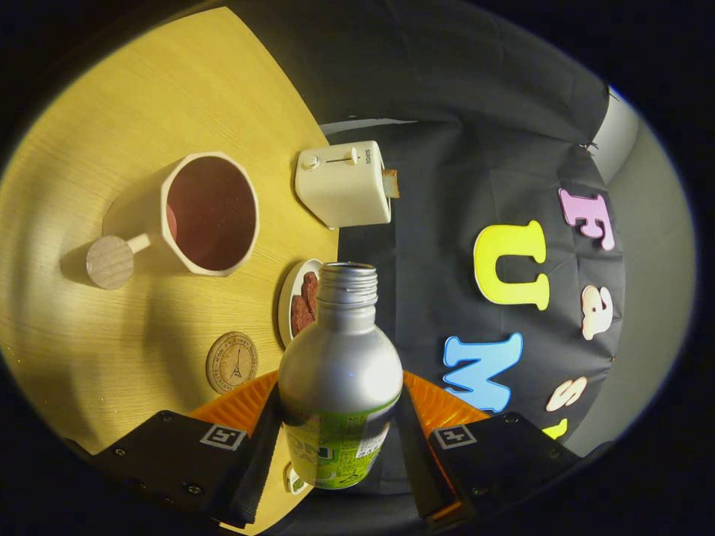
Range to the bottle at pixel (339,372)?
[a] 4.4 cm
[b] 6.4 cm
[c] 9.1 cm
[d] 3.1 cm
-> c
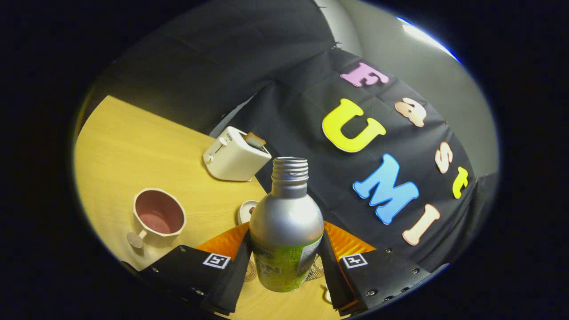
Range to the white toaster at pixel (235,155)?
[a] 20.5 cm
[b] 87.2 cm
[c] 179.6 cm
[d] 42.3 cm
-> d
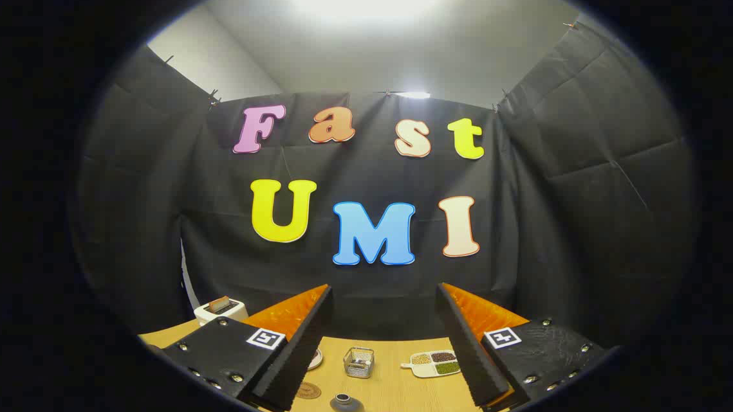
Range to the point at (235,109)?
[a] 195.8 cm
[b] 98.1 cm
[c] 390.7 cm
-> b
